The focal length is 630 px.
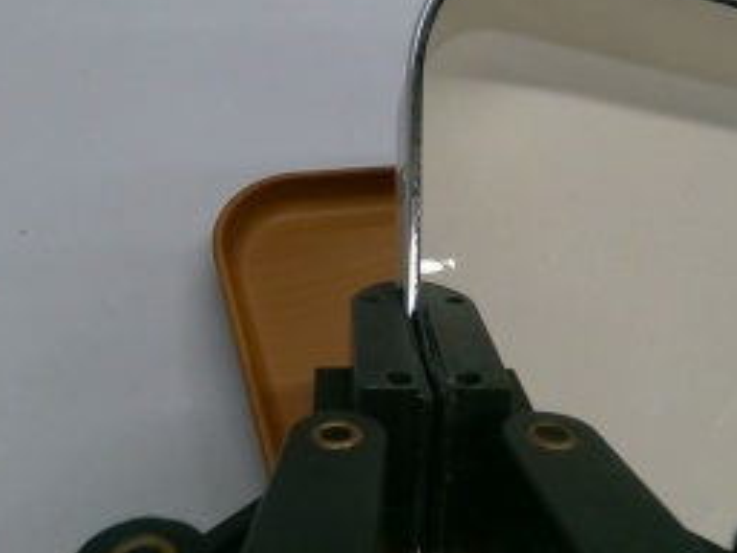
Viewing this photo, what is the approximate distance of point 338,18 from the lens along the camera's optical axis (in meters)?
0.322

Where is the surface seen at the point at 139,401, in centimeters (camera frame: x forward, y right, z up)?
(16.6, -6.2, -3.4)

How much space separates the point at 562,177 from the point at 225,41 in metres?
0.180

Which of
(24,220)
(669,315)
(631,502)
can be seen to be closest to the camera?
(631,502)

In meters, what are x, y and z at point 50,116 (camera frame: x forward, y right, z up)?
(0.231, -0.120, 0.060)

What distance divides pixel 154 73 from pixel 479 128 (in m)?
0.154

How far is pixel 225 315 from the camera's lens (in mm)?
190

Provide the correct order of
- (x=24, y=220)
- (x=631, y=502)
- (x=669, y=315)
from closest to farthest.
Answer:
1. (x=631, y=502)
2. (x=669, y=315)
3. (x=24, y=220)

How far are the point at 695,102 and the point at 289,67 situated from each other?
0.166 m

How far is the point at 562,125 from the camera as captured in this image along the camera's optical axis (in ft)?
0.607

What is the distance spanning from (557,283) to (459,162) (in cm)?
4.1

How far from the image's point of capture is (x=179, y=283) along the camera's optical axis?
0.195 metres

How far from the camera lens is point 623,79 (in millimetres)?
197

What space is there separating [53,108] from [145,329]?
110 mm

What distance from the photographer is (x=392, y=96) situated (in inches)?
11.26

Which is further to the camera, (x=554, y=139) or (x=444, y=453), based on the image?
(x=554, y=139)

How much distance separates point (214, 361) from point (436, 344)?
0.105 m

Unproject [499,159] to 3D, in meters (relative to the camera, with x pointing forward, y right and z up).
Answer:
(0.174, 0.036, 0.032)

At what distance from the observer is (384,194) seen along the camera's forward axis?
23.3cm

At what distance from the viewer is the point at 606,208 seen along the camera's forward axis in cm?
18.0

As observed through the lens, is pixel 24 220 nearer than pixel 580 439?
No

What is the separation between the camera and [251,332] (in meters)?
0.184
